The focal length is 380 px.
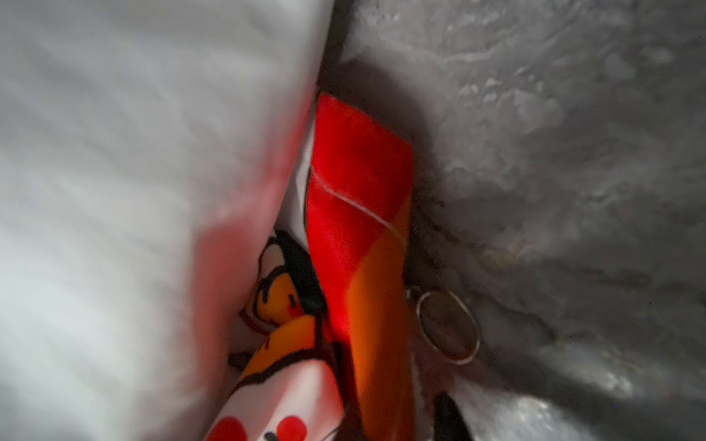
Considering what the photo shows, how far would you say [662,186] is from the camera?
2.34 inches

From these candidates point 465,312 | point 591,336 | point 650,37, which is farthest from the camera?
point 465,312

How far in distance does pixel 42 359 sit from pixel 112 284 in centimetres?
2.6

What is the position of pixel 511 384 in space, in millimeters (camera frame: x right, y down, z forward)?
(41, 39, 94)

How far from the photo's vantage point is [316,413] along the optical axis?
0.367 feet

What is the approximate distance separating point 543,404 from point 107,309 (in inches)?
3.94

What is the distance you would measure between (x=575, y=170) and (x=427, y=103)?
0.123 ft

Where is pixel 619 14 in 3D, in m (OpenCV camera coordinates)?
(0.045, -0.033, 0.058)

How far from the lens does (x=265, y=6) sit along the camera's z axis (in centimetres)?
8.2

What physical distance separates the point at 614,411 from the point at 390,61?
0.299 feet

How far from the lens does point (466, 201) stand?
90mm

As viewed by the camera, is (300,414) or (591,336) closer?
(591,336)

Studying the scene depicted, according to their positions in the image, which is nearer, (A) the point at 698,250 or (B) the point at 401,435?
(A) the point at 698,250

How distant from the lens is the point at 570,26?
6.4cm

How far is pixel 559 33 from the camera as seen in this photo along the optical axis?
65mm

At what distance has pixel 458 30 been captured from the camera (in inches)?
3.14

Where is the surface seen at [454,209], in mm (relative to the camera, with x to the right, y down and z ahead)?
(26, -3, 93)

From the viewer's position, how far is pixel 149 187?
3.17 inches

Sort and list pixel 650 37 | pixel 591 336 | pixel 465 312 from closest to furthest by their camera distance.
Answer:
pixel 650 37 → pixel 591 336 → pixel 465 312

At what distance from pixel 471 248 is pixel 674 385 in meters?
0.047

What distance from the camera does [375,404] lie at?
81 mm

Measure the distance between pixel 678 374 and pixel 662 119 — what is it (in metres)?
0.045

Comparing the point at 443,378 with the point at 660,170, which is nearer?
the point at 660,170
